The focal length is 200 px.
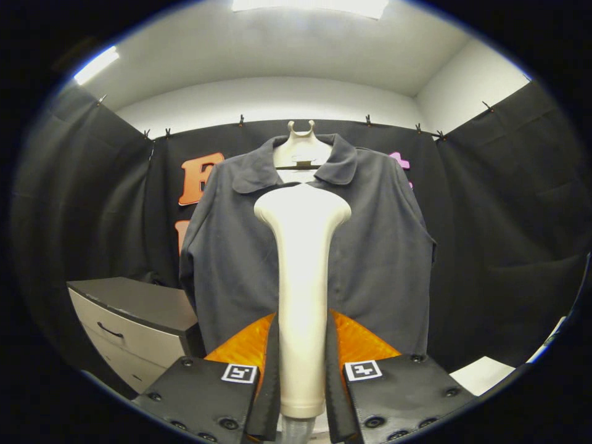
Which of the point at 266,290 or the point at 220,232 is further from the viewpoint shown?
the point at 220,232

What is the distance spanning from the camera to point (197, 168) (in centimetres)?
105.4

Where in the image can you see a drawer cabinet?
[139, 327]

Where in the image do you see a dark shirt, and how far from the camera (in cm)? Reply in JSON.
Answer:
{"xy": [377, 247], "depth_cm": 31.8}

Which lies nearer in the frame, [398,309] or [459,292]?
[398,309]

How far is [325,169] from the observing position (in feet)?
1.168

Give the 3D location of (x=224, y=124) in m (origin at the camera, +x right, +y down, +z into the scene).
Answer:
(-0.505, -0.795, 1.210)

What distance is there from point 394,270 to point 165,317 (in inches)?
18.85

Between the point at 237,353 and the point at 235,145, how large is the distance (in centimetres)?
123.4

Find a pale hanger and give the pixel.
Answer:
(301, 148)

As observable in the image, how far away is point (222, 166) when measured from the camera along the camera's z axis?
40.0 centimetres

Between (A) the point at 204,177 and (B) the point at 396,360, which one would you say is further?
(A) the point at 204,177

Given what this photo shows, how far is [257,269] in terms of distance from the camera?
31.5 cm

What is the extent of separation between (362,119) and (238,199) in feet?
4.604

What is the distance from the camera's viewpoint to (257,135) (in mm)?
1120

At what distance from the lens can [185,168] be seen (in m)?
1.054

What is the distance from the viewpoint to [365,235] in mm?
324

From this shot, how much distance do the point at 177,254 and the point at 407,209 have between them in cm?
111.0

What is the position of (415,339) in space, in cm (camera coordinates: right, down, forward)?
(20.8, 23.2, 24.6)

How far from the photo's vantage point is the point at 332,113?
4.263 feet
